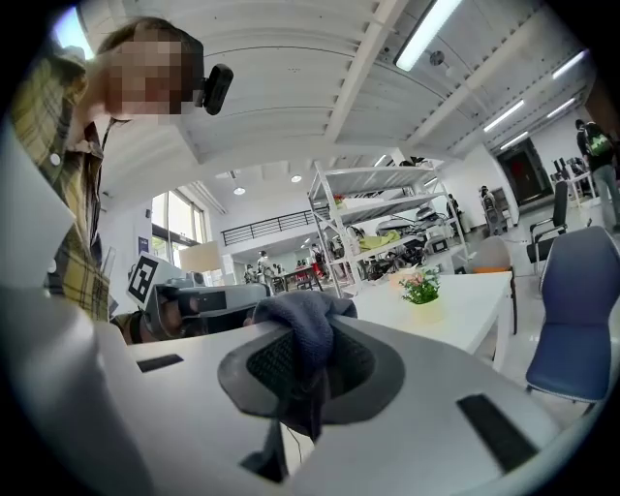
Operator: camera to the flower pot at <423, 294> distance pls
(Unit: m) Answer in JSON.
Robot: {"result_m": 0.42}
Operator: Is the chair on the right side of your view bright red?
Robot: No, the chair on the right is dark blue.
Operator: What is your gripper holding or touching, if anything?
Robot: A grey-blue cloth
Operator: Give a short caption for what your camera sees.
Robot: A bright, busy workshop with white tables and shelving
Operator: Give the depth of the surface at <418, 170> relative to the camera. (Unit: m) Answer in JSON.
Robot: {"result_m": 1.75}
